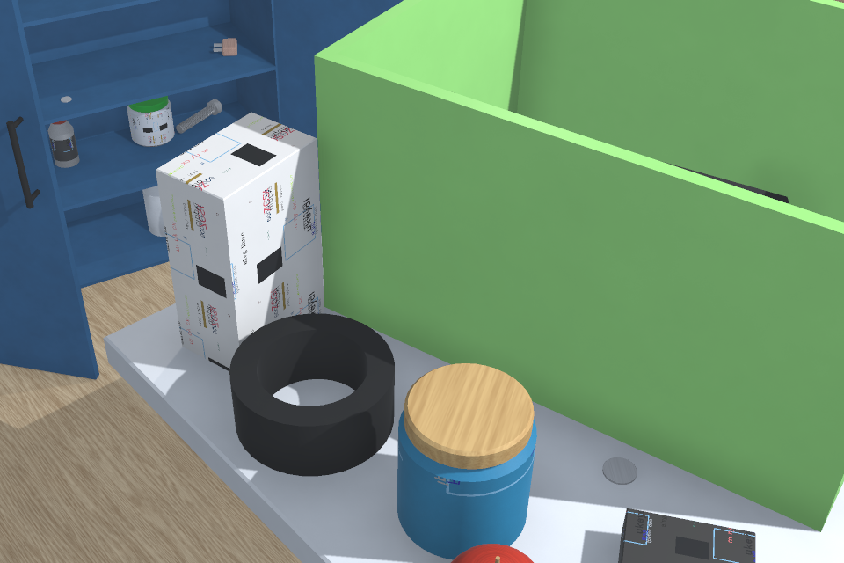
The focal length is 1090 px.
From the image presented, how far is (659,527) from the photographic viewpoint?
0.671 meters

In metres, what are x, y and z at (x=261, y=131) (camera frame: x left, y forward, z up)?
(0.113, 0.770, 0.106)

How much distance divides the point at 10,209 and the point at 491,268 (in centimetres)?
127.2

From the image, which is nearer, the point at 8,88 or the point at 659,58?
the point at 659,58

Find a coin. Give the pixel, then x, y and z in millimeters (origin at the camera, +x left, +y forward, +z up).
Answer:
(619, 471), at (-134, 738, -128)

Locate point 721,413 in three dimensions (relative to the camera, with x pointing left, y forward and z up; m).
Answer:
(-0.192, 0.699, -0.085)

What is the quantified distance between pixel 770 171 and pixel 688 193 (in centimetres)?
32.3

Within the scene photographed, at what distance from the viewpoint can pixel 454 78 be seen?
896mm

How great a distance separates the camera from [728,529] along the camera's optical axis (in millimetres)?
671

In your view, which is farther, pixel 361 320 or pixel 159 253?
pixel 159 253

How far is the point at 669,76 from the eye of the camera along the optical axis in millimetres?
921

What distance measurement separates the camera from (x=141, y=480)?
1820mm

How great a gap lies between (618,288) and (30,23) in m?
1.479

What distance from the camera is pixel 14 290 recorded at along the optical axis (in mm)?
1901

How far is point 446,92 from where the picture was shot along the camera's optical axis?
69.6 cm

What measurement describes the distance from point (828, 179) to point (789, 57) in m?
0.107

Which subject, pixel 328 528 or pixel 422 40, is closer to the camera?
pixel 328 528

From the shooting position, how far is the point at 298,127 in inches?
87.37
